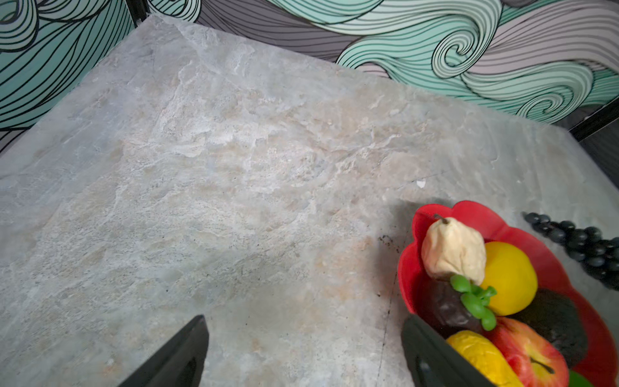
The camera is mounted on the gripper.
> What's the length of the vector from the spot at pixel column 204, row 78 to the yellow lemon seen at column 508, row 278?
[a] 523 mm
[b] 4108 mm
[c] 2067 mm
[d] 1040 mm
a
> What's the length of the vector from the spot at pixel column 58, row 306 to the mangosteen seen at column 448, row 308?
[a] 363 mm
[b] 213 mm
a
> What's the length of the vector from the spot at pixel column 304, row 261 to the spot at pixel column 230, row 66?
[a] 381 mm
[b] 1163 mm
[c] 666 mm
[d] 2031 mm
a
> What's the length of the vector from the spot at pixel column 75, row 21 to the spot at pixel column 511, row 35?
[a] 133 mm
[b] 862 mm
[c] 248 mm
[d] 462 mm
b
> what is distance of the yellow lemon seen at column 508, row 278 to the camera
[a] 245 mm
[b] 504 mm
a
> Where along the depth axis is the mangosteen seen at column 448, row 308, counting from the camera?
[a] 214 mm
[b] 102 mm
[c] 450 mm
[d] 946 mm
a
